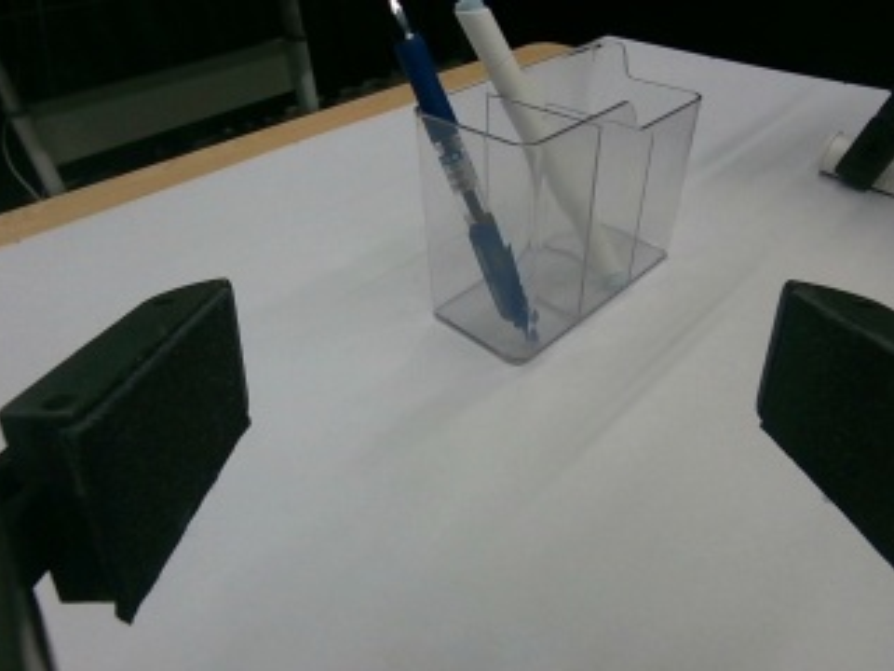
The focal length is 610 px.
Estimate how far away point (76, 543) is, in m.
0.064
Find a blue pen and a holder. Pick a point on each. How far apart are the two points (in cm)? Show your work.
Blue pen: pixel (495, 258), depth ≈ 24.6 cm
Holder: pixel (582, 183), depth ≈ 23.6 cm
Offset in the image plane ≈ 4.4 cm
Depth offset = 24.6 − 23.6 = 1.0 cm
Distance = √(offset in the image plane² + depth offset²) = √(4.4² + 1.0²) = 4.5 cm
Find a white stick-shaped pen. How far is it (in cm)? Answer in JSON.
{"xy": [512, 82], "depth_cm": 25.5}
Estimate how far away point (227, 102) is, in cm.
177.4
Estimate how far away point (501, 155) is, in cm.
21.3
